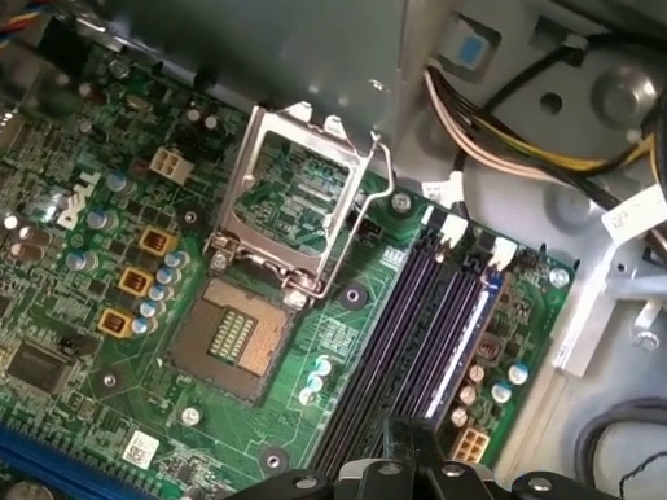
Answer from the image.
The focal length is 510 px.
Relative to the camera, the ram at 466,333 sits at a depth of 20.0 cm.
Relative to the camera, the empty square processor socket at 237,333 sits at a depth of 21.0 cm.
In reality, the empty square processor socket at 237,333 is 4.1 cm wide.
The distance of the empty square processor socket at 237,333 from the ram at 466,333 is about 9.3 cm.
